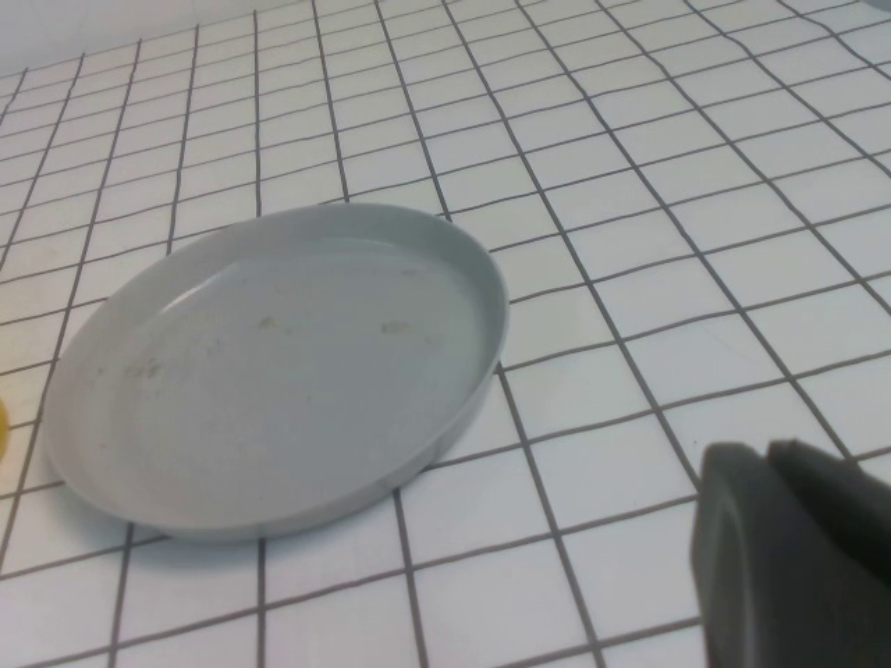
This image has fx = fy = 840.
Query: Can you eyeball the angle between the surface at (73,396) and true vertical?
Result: 39 deg
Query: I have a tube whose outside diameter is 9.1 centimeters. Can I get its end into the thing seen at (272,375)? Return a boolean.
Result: true
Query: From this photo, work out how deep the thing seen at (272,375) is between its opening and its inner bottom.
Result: 1.5 centimeters
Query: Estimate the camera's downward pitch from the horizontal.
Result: 40 deg
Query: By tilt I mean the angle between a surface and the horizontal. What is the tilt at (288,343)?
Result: 1 deg
